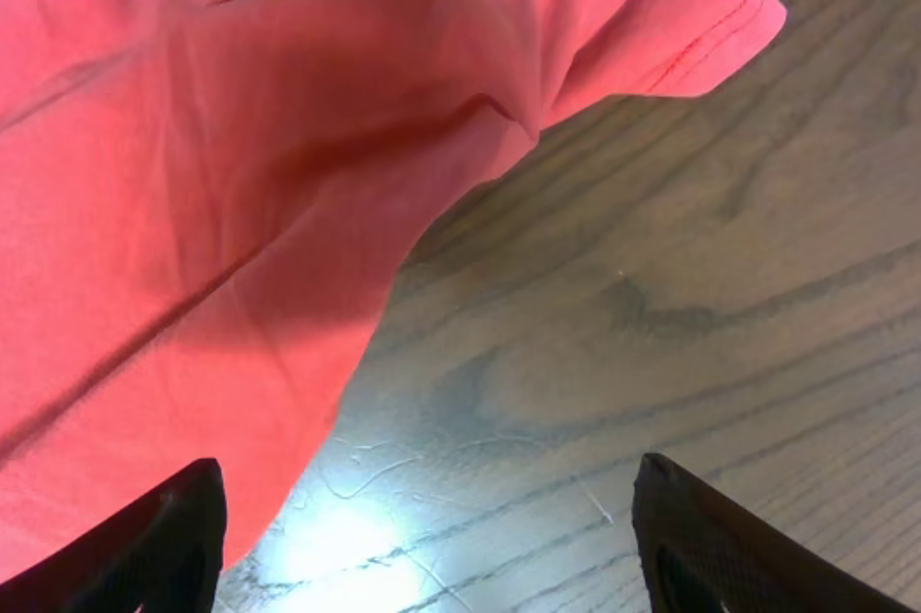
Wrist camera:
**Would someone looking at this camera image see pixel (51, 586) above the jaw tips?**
no

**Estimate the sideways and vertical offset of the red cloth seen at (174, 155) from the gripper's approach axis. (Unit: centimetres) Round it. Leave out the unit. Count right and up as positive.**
(-9, 3)

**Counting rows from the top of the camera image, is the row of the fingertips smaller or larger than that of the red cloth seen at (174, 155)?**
larger

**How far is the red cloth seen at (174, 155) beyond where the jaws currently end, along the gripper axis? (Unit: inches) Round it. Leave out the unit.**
5

